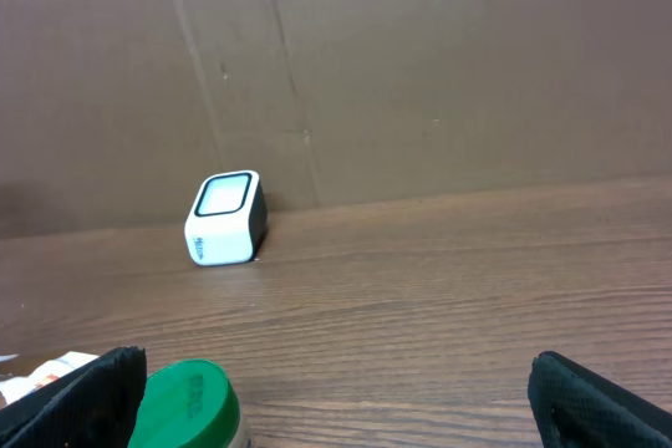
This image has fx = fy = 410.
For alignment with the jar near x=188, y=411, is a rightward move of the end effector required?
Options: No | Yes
No

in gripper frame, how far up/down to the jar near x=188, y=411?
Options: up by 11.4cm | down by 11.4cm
down by 11.4cm

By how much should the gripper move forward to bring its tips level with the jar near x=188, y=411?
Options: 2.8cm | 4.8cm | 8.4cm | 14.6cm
8.4cm

